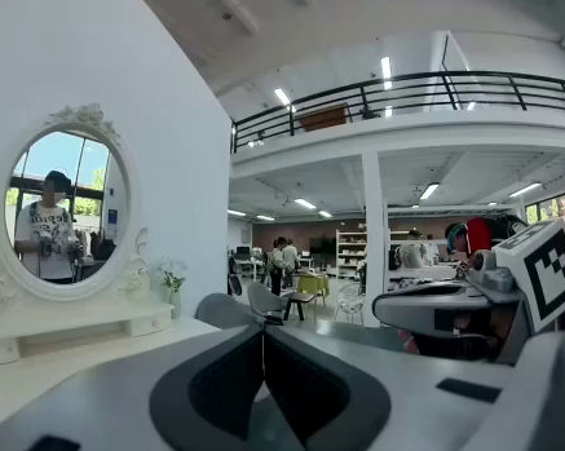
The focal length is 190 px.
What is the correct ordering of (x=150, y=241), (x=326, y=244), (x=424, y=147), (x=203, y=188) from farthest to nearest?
(x=326, y=244), (x=424, y=147), (x=203, y=188), (x=150, y=241)

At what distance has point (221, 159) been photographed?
1.241 metres

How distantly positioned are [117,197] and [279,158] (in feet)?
9.627

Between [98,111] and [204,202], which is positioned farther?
[204,202]

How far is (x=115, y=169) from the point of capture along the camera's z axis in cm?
61.1

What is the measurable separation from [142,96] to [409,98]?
3775 mm

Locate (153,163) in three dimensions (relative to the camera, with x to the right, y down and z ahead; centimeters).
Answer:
(-58.3, -28.9, 76.1)

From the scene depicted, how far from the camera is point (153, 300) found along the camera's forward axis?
70.9 cm

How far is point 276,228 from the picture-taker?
522.1 cm

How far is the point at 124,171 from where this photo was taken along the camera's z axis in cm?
62.6

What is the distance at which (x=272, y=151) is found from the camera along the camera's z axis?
327.1cm

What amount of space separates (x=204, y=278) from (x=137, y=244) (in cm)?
47.0

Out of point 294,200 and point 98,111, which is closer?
point 98,111

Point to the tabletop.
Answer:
(30,372)

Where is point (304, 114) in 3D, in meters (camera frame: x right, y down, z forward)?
(0.416, -1.984, 3.242)

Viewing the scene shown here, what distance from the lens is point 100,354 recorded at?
376 millimetres

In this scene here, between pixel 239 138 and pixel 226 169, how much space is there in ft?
9.533

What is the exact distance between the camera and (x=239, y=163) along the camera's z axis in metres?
3.676
